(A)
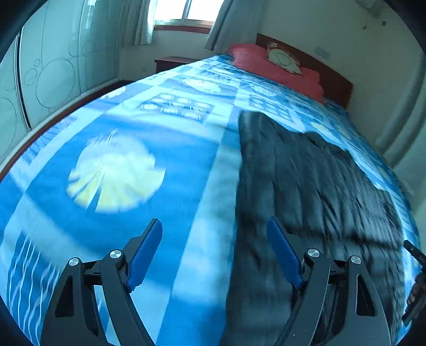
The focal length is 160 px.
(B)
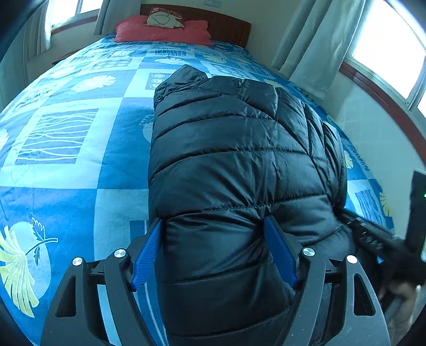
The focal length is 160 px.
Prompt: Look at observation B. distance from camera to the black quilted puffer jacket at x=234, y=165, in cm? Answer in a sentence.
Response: Along the camera's viewing axis, the black quilted puffer jacket at x=234, y=165 is 11.5 centimetres out.

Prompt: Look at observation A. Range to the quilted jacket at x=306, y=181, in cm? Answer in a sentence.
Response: Seen from the camera, the quilted jacket at x=306, y=181 lies at a depth of 20.6 centimetres.

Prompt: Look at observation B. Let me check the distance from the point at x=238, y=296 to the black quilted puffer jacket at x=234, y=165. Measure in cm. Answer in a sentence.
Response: In the real scene, the point at x=238, y=296 and the black quilted puffer jacket at x=234, y=165 are separated by 9.0 centimetres, point to point.

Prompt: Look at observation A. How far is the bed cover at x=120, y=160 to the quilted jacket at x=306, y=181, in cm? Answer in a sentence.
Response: In the real scene, the bed cover at x=120, y=160 and the quilted jacket at x=306, y=181 are separated by 25.9 centimetres, point to point.

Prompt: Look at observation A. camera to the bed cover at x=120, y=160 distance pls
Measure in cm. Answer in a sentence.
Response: Judging by eye, the bed cover at x=120, y=160 is 18.9 centimetres from the camera.

